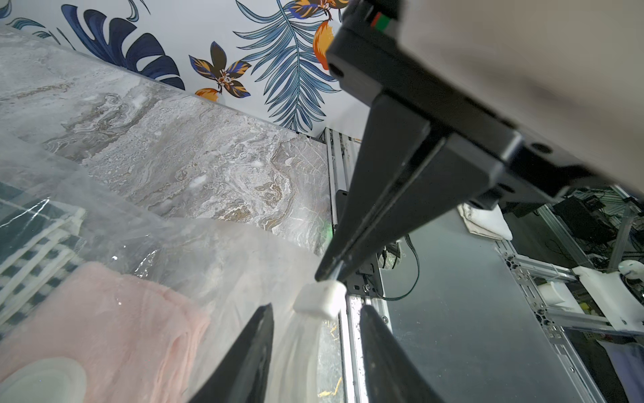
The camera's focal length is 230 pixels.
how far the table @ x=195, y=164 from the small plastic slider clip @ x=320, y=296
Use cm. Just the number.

36.4

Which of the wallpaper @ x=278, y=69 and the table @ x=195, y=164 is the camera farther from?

wallpaper

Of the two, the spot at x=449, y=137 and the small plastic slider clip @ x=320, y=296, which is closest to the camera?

spot at x=449, y=137

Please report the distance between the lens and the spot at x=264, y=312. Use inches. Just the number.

3.5

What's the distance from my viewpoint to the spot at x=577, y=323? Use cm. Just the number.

55.0

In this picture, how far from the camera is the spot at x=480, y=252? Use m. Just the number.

0.576

